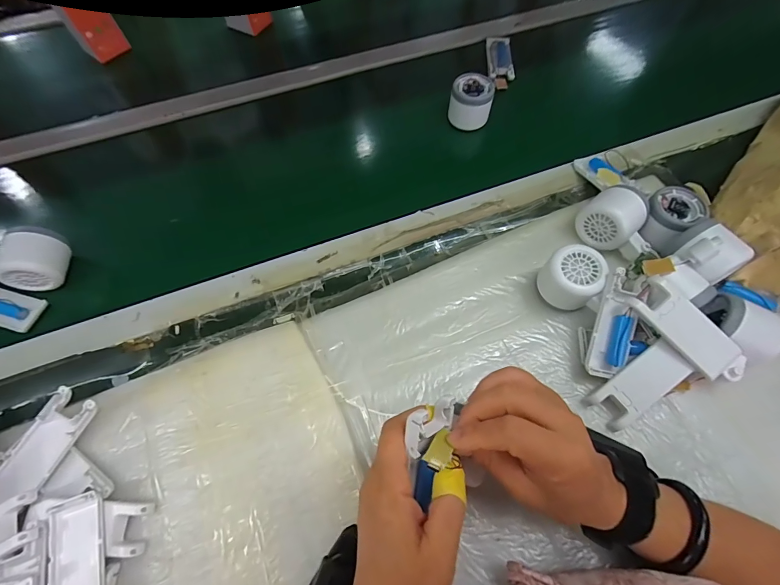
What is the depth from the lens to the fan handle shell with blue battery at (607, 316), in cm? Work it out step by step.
Opposite edges: (625, 269), (596, 376)
Real size across the line of sight ~ 10.9 cm
Size in the image = sqrt((625 - 596)**2 + (376 - 269)**2) = 111 px
Focal length ~ 370 px
Distance from the camera = focal length * real size / size in the image = 370 * 10.9 / 111 = 36.3 cm
